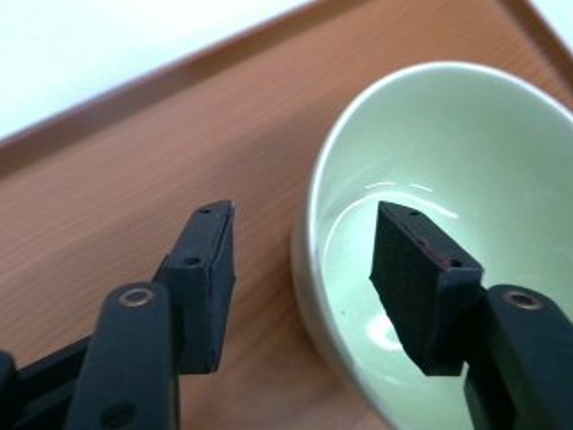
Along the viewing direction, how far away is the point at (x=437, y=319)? 76 millimetres, roughly.
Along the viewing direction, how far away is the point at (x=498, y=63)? 235 millimetres, roughly.
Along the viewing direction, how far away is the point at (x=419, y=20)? 223 millimetres, roughly.
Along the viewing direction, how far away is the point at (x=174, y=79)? 159 millimetres, roughly.
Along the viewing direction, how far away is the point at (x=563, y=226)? 152 millimetres, roughly.
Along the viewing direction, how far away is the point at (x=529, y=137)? 147 millimetres, roughly.
